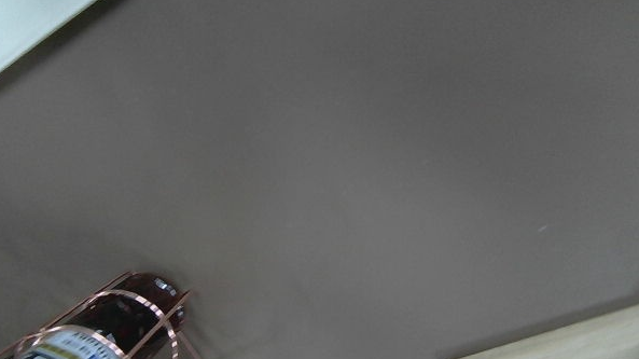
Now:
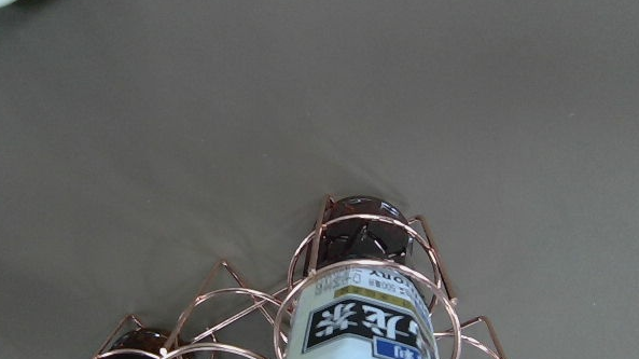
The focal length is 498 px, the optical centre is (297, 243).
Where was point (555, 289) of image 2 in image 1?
[310, 352]
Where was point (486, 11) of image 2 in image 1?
[214, 155]
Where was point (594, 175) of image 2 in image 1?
[316, 269]
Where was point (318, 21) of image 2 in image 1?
[106, 156]
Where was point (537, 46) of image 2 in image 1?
[253, 179]
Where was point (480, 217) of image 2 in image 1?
[241, 293]
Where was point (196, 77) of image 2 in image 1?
[35, 186]
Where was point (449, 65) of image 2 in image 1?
[197, 188]
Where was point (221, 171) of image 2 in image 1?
[59, 249]
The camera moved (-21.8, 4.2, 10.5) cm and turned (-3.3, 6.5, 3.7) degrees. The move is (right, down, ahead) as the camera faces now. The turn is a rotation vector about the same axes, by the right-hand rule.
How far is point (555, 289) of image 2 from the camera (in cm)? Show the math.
Match in image 1: (310, 352)
Lens distortion: small
Corrected for the turn = (310, 352) rotated by (3.3, -6.5, -3.7) degrees = (260, 323)
Shift in x = 260 − 555 = -295 px
Pixels from centre = 260 − 297 = -37 px
Depth = (focal length × move right − pixels from centre × move ahead) ÷ shift = (498 × (-21.8) − (-37) × 10.5) ÷ (-295) = (-10856.4 − (-388.5)) ÷ (-295) = -10467.9 ÷ (-295) = 35.5 cm
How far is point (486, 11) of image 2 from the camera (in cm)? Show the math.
Match in image 1: (214, 155)
Lens distortion: small
Corrected for the turn = (214, 155) rotated by (3.3, -6.5, -3.7) degrees = (146, 130)
Shift in x = 146 − 486 = -340 px
Pixels from centre = 146 − 297 = -151 px
Depth = (focal length × move right − pixels from centre × move ahead) ÷ shift = (498 × (-21.8) − (-151) × 10.5) ÷ (-340) = (-10856.4 − (-1585.5)) ÷ (-340) = -9270.9 ÷ (-340) = 27.3 cm
